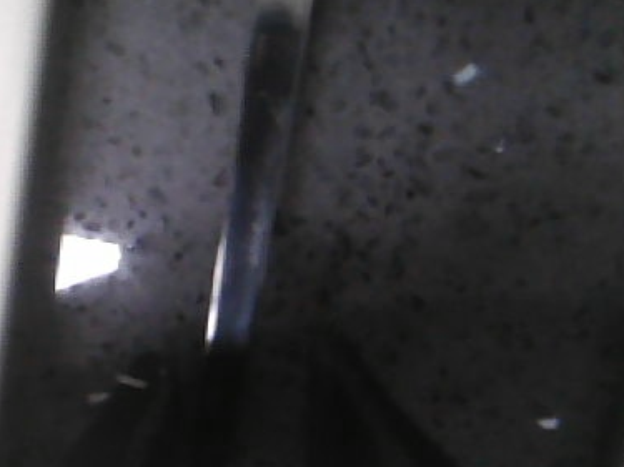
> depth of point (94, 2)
115 millimetres
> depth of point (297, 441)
128 millimetres
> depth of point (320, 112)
120 millimetres
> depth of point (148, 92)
118 millimetres
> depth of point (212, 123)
119 millimetres
